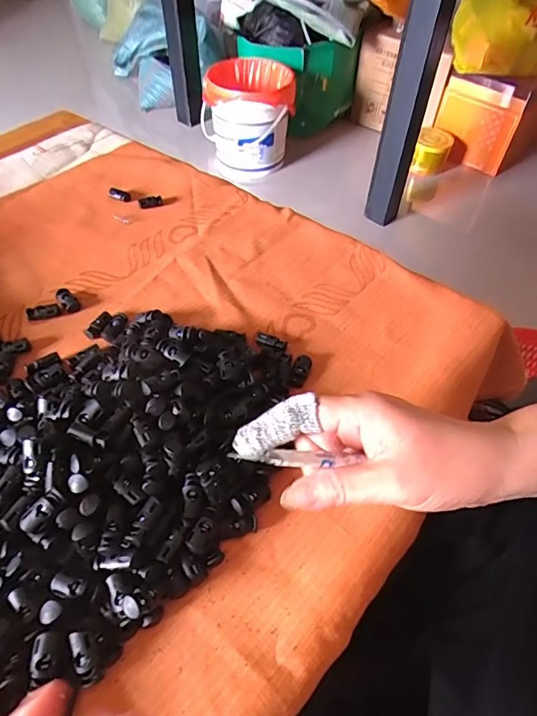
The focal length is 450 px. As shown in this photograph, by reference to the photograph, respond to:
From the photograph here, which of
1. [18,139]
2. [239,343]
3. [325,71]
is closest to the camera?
[239,343]

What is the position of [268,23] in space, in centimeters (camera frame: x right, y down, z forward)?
(0.1, -103.4, 139.9)

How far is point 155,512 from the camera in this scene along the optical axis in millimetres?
267

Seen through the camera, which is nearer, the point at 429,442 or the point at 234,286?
the point at 429,442

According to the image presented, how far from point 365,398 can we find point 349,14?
1.500m

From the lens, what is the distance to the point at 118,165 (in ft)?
1.867

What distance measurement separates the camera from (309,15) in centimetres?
135.5

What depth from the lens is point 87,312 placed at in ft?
1.342

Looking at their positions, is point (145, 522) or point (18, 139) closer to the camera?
point (145, 522)

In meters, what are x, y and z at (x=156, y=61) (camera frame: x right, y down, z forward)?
(-0.403, -1.071, 1.634)

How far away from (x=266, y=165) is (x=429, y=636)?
55.70 inches

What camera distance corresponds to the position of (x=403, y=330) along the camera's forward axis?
402mm

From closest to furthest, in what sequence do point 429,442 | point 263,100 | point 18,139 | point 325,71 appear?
point 429,442, point 18,139, point 263,100, point 325,71

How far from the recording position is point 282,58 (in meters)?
1.434

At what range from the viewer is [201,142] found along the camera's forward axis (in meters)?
1.652

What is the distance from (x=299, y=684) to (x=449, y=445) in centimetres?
15.1

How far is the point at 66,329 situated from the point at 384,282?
0.301 metres

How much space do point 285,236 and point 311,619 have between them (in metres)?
0.361

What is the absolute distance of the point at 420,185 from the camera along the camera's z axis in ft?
4.836

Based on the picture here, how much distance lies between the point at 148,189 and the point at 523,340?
1.969 feet

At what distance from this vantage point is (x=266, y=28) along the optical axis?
55.51 inches

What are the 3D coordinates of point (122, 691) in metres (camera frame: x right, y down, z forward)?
(-0.077, 0.175, 0.238)
